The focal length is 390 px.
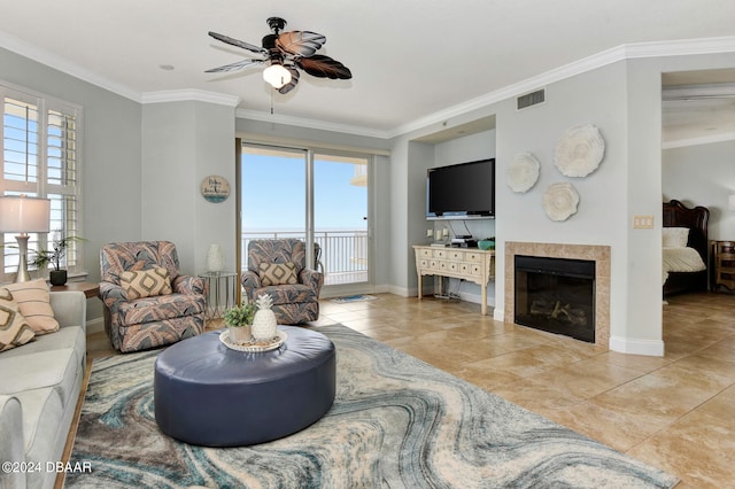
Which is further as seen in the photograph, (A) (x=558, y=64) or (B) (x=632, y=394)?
(A) (x=558, y=64)

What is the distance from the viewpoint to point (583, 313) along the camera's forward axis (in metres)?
4.04

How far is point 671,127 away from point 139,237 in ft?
26.1

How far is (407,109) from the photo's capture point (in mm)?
5562

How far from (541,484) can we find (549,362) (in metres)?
1.82

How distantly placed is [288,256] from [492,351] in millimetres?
2708

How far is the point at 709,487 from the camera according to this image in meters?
1.74

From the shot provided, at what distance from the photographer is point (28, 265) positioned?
3596 mm

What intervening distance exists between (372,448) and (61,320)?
237 cm

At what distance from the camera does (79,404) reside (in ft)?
8.17

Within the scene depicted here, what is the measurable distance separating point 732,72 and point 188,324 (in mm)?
5508

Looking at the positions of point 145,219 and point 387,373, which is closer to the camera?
point 387,373

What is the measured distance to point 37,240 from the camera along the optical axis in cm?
373

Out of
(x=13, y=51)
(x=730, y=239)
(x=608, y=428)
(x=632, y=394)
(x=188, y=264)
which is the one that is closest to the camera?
(x=608, y=428)

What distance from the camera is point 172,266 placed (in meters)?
4.25

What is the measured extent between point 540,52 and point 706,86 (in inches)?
67.2

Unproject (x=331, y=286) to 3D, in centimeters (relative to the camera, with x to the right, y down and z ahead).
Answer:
(-60, 70, 656)

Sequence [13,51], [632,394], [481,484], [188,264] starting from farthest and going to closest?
[188,264] > [13,51] > [632,394] > [481,484]

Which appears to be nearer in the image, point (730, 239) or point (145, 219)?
point (145, 219)

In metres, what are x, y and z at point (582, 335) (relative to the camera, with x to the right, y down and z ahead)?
(2.19, 0.93, 4.00)

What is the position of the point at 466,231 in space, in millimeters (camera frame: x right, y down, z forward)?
(1559, -207, 6168)

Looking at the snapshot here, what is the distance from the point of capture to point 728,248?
6508 mm

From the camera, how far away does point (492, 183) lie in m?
5.22
